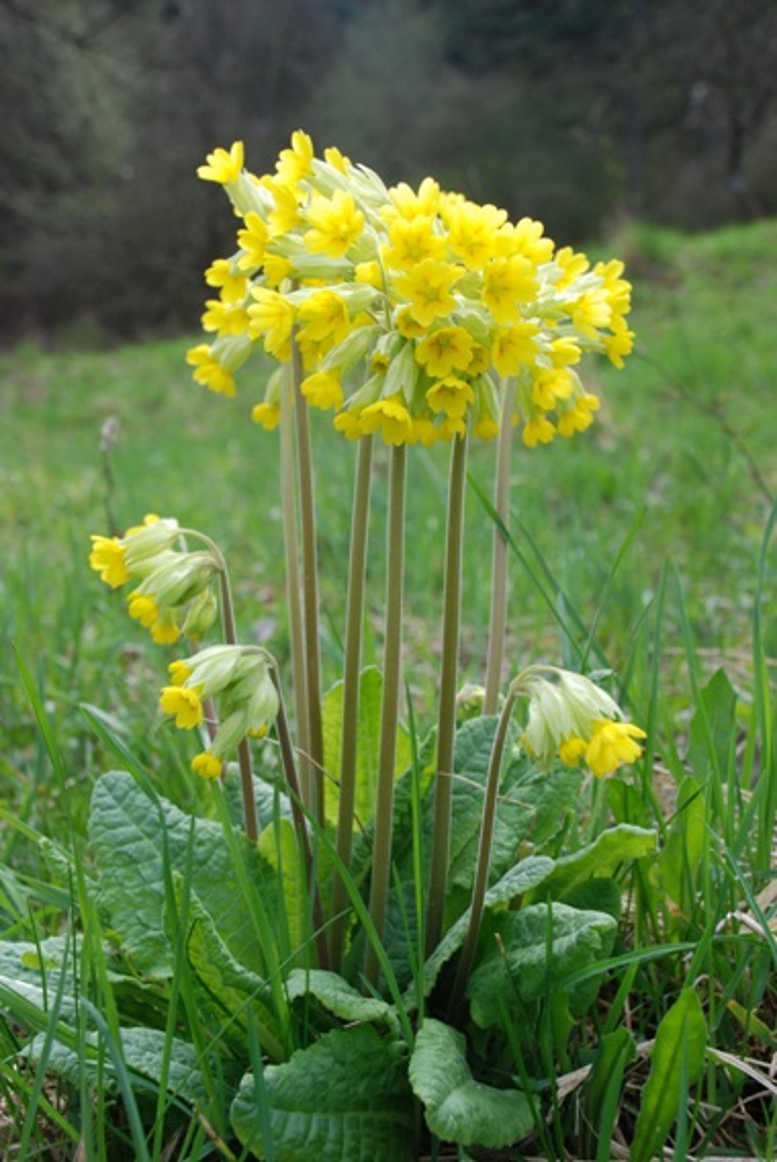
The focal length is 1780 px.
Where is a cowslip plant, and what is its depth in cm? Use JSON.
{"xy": [377, 813], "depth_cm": 48.6}
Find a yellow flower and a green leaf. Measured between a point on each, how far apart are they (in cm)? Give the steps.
Yellow flower: pixel (575, 721), depth ≈ 45.8 cm
Green leaf: pixel (154, 860), depth ≈ 52.0 cm
Gap in the image plane ≈ 12.5 cm
Depth gap = 52.0 - 45.8 = 6.2 cm
Distance = √(gap in the image plane² + depth gap²) = √(12.5² + 6.2²) = 14.0 cm
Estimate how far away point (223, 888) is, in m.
0.512
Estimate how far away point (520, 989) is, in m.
0.476
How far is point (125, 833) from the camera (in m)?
0.523
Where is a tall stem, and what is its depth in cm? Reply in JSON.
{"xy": [389, 702], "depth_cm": 47.5}
